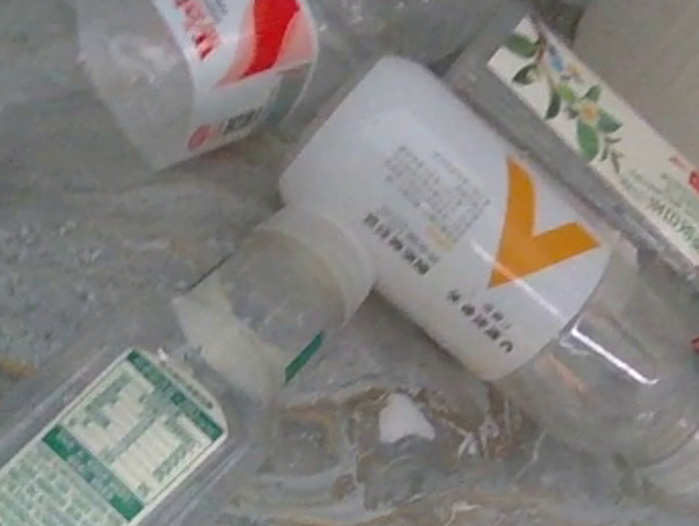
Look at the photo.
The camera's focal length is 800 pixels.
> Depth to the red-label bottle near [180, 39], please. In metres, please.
0.234 m.
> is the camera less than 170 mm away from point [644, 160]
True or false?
False.
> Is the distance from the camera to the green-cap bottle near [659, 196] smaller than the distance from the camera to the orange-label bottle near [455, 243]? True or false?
False.
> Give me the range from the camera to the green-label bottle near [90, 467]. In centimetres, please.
17.7 cm.
